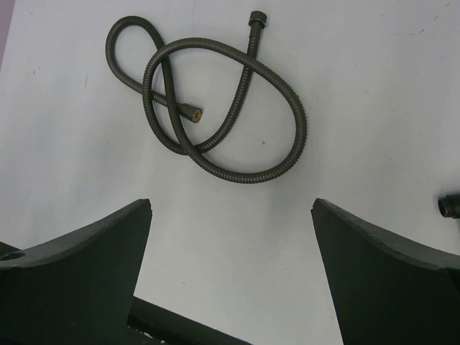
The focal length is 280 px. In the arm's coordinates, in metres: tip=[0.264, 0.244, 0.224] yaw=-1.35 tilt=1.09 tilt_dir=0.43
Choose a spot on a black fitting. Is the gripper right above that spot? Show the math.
Black fitting: at (449, 204)
Where the gripper would land: (298, 213)
Gap right in the image ≈ 0.150 m
Gap up in the image ≈ 0.006 m
Image right, in the arm's axes = (cos(yaw), sin(yaw)) = (cos(-1.35), sin(-1.35)) = (0.219, -0.976)
Image up, in the arm's axes = (-sin(yaw), cos(yaw)) = (0.976, 0.219)
Move = gap right × image right + gap up × image up = 0.150 × (0.219, -0.976) + 0.006 × (0.976, 0.219) = (0.039, -0.145) m
New position = tip + move = (0.264, 0.244) + (0.039, -0.145) = (0.303, 0.099) m
Length of the move = √(0.039² + (-0.145)²) = 0.150 m
Lined up (within 0.02 m)? 0.150 ≥ 0.02, so no
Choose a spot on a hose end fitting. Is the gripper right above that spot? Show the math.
Hose end fitting: at (192, 113)
Where the gripper would land: (298, 213)
Gap right in the image ≈ -0.135 m
Gap up in the image ≈ 0.139 m
Image right, in the arm's axes = (cos(yaw), sin(yaw)) = (cos(-1.35), sin(-1.35)) = (0.219, -0.976)
Image up, in the arm's axes = (-sin(yaw), cos(yaw)) = (0.976, 0.219)
Move = gap right × image right + gap up × image up = -0.135 × (0.219, -0.976) + 0.139 × (0.976, 0.219) = (0.106, 0.162) m
New position = tip + move = (0.264, 0.244) + (0.106, 0.162) = (0.370, 0.406) m
Length of the move = √(0.106² + 0.162²) = 0.194 m
Lined up (within 0.02 m)? 0.194 ≥ 0.02, so no
